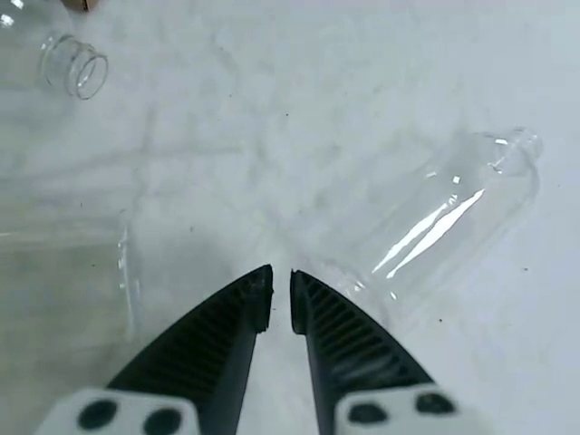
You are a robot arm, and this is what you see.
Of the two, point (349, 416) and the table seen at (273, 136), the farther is the table seen at (273, 136).
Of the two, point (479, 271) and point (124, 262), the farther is point (479, 271).
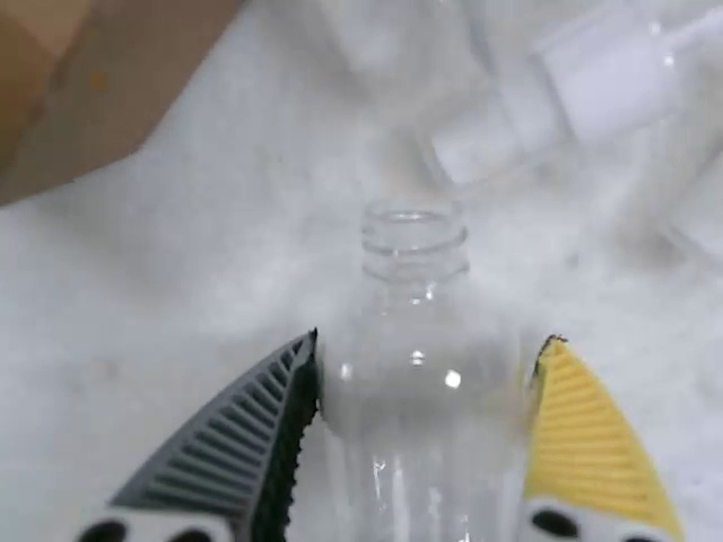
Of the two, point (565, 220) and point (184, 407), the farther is point (184, 407).
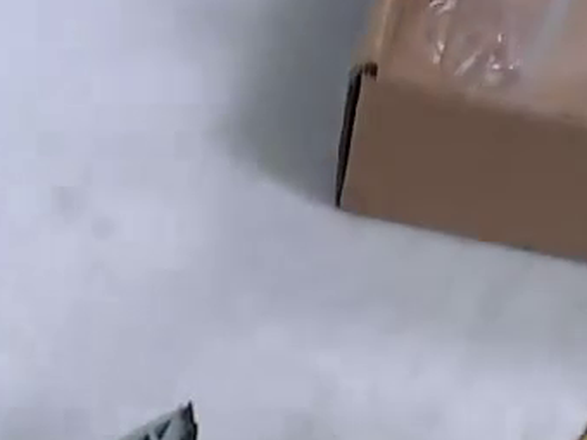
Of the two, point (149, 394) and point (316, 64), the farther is point (316, 64).
